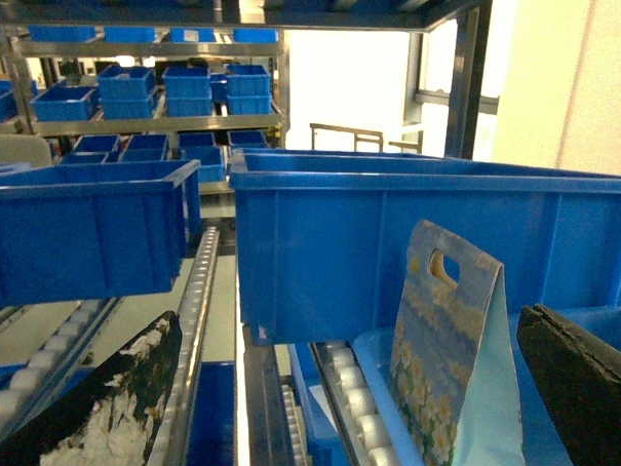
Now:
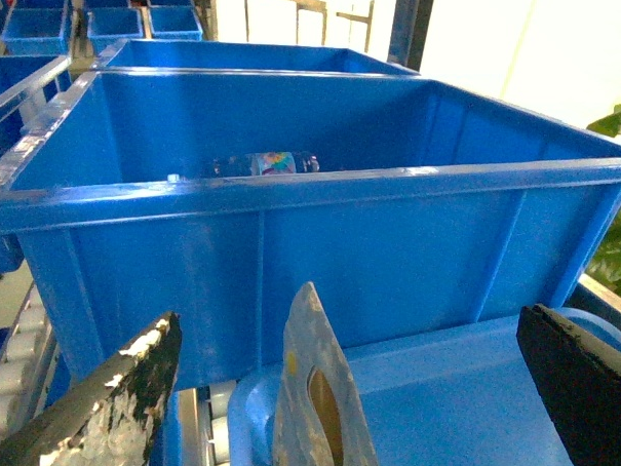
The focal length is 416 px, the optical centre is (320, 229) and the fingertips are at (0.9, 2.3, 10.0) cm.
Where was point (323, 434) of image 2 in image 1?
[443, 283]
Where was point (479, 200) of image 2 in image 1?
[529, 200]
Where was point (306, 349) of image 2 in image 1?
[426, 246]
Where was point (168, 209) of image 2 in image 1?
[333, 184]
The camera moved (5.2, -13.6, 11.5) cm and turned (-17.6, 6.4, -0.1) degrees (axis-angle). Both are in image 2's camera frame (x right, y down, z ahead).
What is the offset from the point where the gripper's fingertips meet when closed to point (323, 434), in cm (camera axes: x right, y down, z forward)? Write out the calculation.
Match in image 1: (443, 283)
Lens distortion: small
Without the rotation = (443, 283) rotated by (17.6, -6.4, 0.1) degrees = (394, 154)
Disparity in y = 154 − 434 = -280 px
Pixels from centre = 154 − 229 = -75 px
Depth = (focal length × move down − pixels from centre × move ahead) / disparity = (416 × (-13.6) − (-75) × 11.5) / (-280) = (-5657.6 − (-862.5)) / (-280) = -4795.1 / (-280) = 17.1 cm
Right of the camera = (x − centre x) × depth / focal length = (323 − 320) × 17.1 / 416 = 0.1 cm
Down from the camera = (y − centre y) × depth / focal length = (434 − 229) × 17.1 / 416 = 8.4 cm
Offset = (right, down, depth) − fingertips = (0.1, 8.4, 17.1) − (0.9, 2.3, 10.0) = (-0.8, 6.1, 7.1) cm
Would closing now pinch that exact spot? no
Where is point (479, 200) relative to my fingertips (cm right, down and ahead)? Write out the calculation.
Match in image 1: (529, 200)
Lens distortion: small
Without the rotation = (529, 200) rotated by (17.6, -6.4, 0.1) degrees = (486, 70)
Disparity in y = 70 − 200 = -130 px
Pixels from centre = 70 − 229 = -159 px
Depth = (focal length × move down − pixels from centre × move ahead) / disparity = (416 × (-13.6) − (-159) × 11.5) / (-130) = (-5657.6 − (-1828.5)) / (-130) = -3829.1 / (-130) = 29.5 cm
Right of the camera = (x − centre x) × depth / focal length = (479 − 320) × 29.5 / 416 = 11.3 cm
Down from the camera = (y − centre y) × depth / focal length = (200 − 229) × 29.5 / 416 = -2.1 cm
Offset = (right, down, depth) − fingertips = (11.3, -2.1, 29.5) − (0.9, 2.3, 10.0) = (10.4, -4.4, 19.5) cm
Would closing now pinch that exact spot? no
